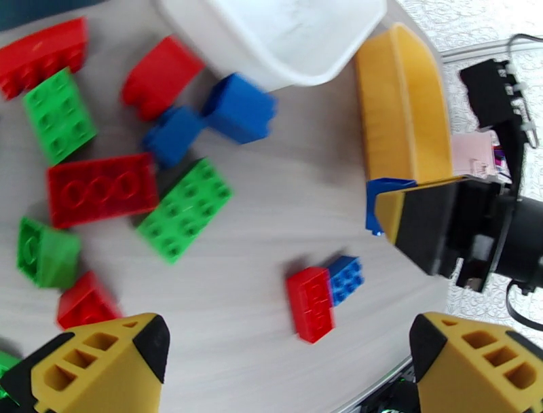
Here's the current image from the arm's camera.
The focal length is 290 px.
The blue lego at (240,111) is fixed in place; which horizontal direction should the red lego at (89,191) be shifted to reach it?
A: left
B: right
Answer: B
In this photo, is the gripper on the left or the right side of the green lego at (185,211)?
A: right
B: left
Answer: A
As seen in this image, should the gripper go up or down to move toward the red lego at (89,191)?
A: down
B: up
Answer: B
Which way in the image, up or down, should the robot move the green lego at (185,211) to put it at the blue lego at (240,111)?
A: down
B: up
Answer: B
